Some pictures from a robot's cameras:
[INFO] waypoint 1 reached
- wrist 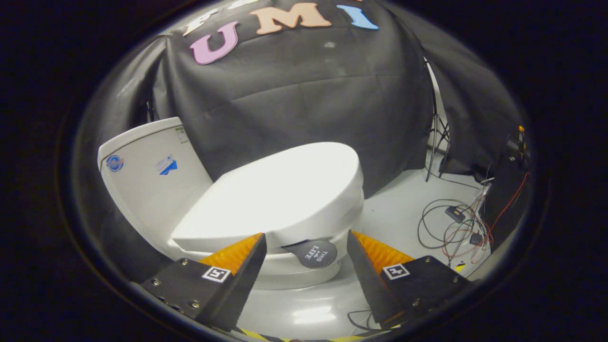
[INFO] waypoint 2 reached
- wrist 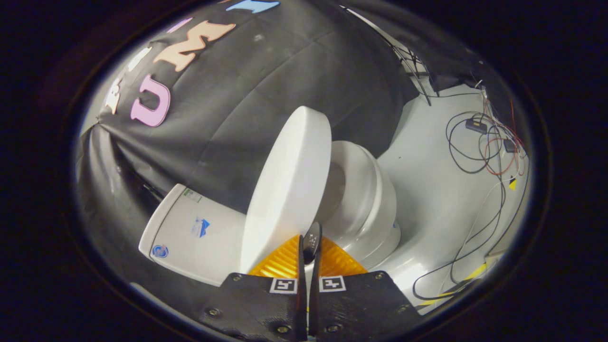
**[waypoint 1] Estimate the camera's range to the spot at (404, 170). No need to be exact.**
89 centimeters

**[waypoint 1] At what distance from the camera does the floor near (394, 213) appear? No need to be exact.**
60 centimeters

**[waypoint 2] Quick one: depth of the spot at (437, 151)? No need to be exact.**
39 centimeters

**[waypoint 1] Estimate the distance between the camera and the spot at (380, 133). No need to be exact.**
63 centimeters

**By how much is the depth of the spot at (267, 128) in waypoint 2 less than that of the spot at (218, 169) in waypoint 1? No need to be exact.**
13 centimeters

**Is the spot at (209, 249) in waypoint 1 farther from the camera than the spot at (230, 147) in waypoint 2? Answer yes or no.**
No

